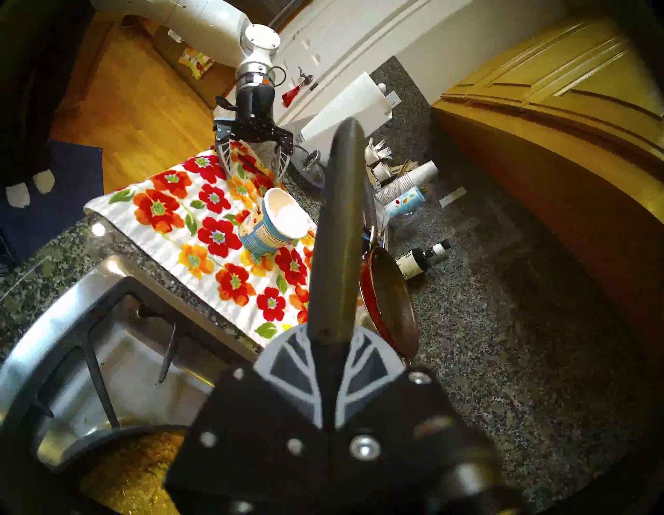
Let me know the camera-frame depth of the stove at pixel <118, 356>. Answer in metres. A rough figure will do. 0.21m, roughly.
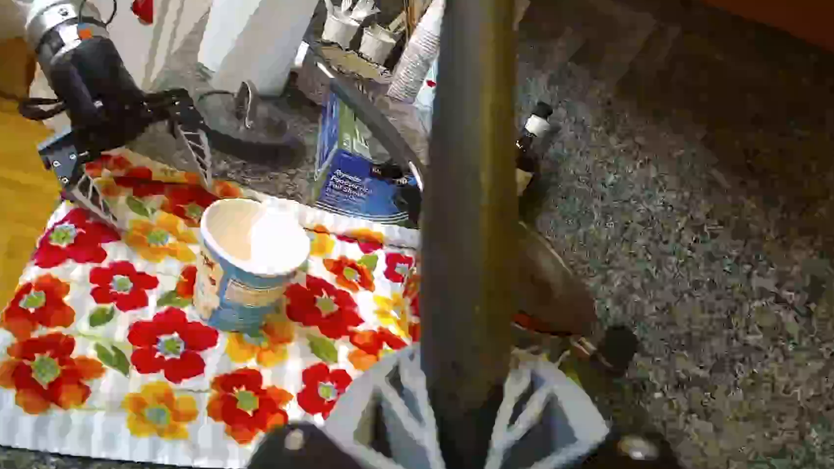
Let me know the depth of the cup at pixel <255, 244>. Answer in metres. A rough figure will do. 0.41m, roughly.
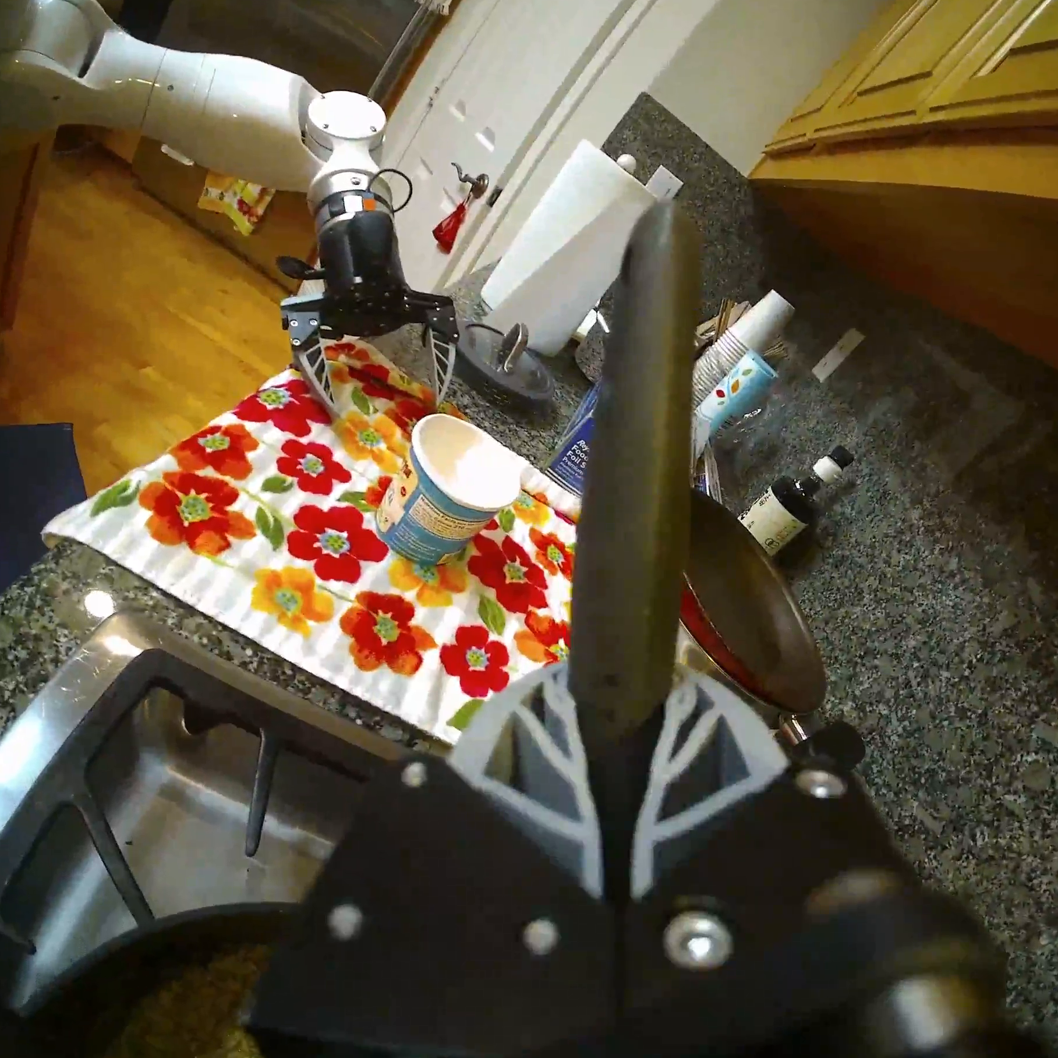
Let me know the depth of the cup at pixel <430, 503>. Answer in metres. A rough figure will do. 0.39m, roughly.
